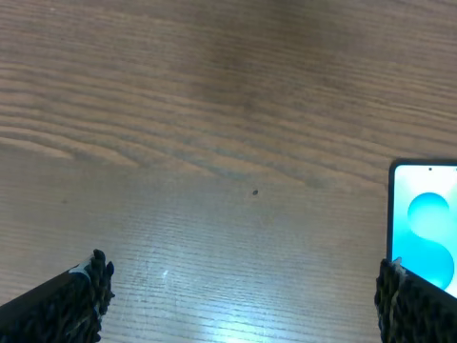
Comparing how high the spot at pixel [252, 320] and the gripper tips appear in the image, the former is lower.
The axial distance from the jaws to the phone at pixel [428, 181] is 7.7 in.
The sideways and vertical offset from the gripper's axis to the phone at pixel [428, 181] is 7.0 in right and 2.7 in down.
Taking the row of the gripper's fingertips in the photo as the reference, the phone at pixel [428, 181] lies above it.
